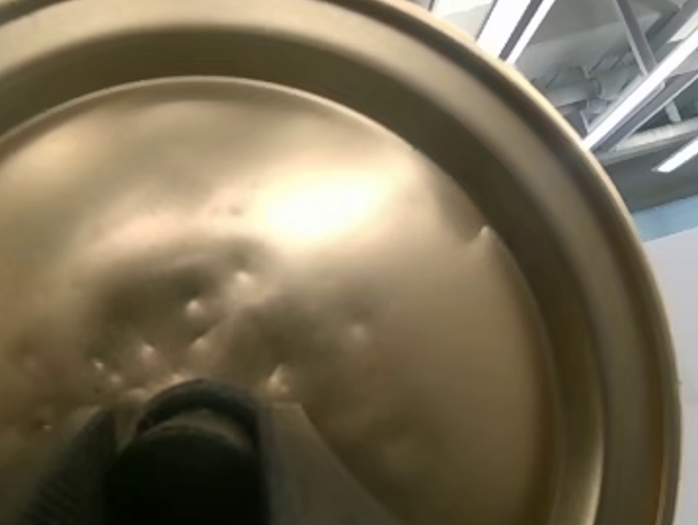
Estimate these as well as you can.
Query: What depth does the camera see the surface at 683,266 at? A rough figure will do.
Result: 53 cm
Query: Estimate the camera's range to the surface at 433,291. A rough figure will do.
Result: 15 cm
Query: Which is the more faraway one, the surface at 654,38 or the surface at 75,444?
Result: the surface at 654,38
Query: What's the distance to the surface at 583,88 from the camera position? A rough figure will do.
Result: 426 cm
Query: I want the one farther from the camera, the surface at 548,371 or the surface at 640,143.
Result: the surface at 640,143
Query: Let me check the distance from the surface at 583,88 to the surface at 654,38. A rough figure will do.
Result: 58 cm
Query: How distant is the surface at 433,291 from the surface at 683,266? A rough figure will do.
Result: 43 cm
